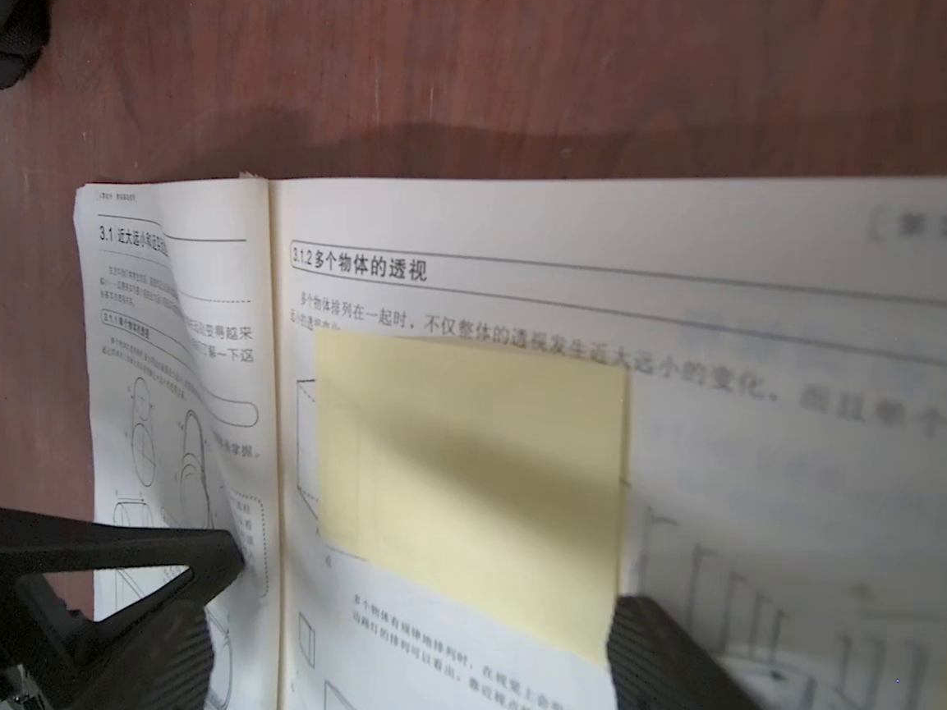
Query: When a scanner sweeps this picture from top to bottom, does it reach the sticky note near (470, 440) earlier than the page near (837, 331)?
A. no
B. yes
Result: A. no
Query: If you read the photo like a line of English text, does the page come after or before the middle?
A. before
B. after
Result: B. after
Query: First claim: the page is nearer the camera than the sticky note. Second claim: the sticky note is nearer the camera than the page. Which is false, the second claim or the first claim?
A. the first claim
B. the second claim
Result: B. the second claim
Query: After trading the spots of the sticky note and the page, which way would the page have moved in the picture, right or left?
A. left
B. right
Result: A. left
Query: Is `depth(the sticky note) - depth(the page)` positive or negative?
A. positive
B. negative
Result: A. positive
